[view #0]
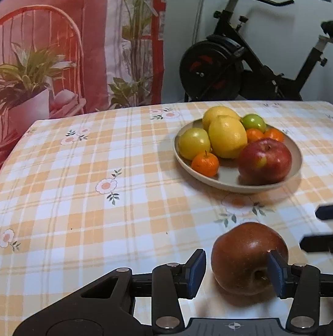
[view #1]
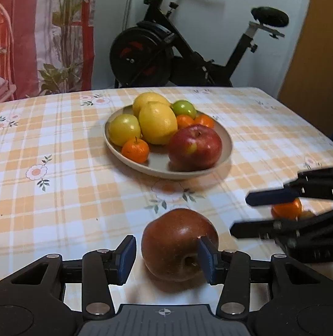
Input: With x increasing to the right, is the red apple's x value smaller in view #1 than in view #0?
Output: yes
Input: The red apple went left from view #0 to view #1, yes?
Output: yes
